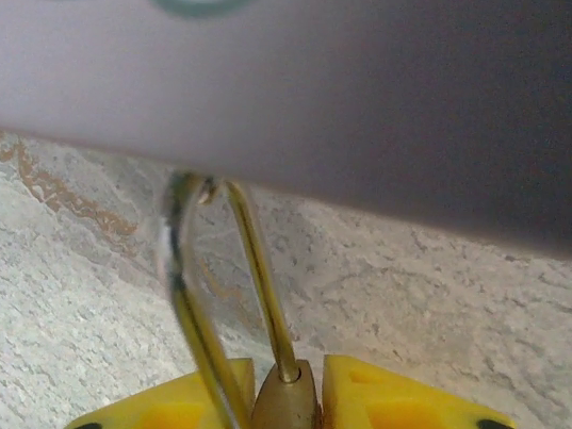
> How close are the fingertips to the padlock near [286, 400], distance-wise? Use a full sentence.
Measured at the fingertips, my distance to the padlock near [286, 400] is 0.9 centimetres.
